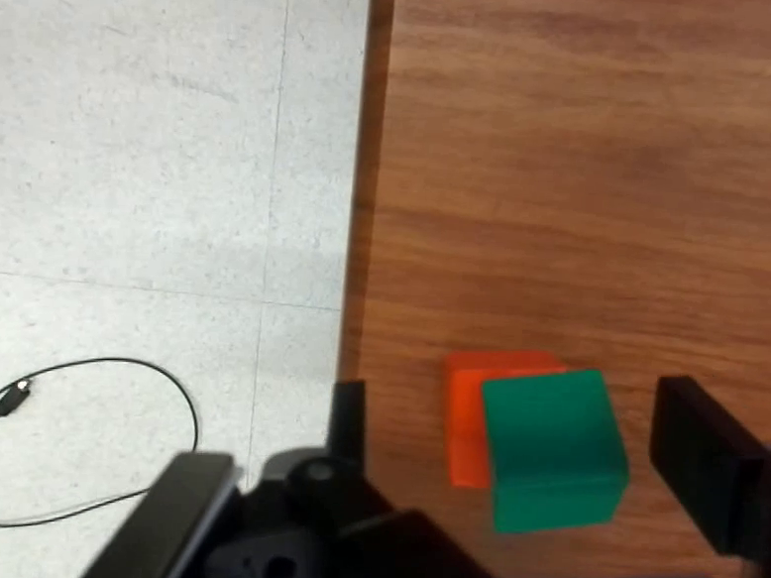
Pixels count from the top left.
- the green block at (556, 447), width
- 0.030m or so.
